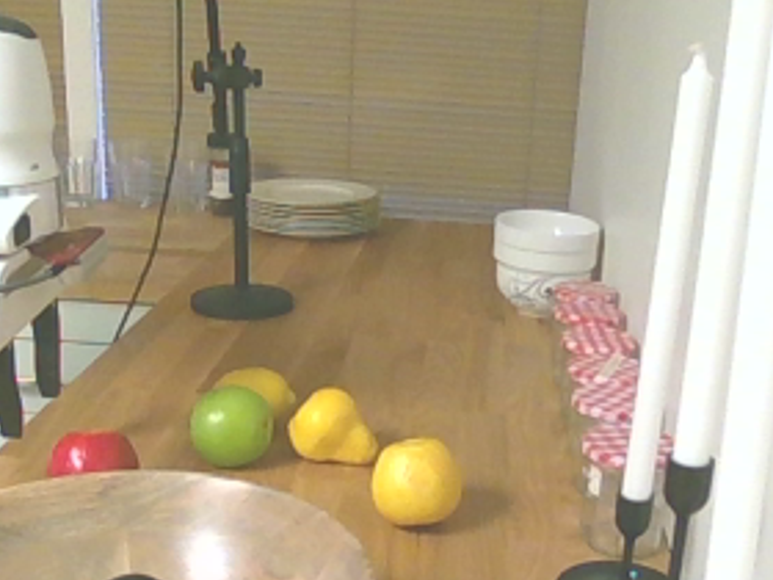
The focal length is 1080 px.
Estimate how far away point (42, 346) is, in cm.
100.6
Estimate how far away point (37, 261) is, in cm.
94.7
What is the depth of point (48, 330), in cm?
99.9
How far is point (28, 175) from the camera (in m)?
0.877
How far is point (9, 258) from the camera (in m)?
0.860
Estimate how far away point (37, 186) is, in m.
0.884
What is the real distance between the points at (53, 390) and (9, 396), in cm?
10.1
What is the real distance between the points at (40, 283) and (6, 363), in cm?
8.4
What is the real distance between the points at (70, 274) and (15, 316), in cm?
13.2
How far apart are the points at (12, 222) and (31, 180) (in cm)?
4.5
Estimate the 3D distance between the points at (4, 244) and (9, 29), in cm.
17.0
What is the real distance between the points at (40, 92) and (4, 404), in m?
0.266
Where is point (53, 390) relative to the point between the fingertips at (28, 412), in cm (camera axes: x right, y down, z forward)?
1.1, -1.9, 3.5
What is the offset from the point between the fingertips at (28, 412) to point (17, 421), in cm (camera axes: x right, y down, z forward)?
0.9, 0.4, -5.2
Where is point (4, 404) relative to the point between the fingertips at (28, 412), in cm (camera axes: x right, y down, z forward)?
0.0, -1.1, -6.0
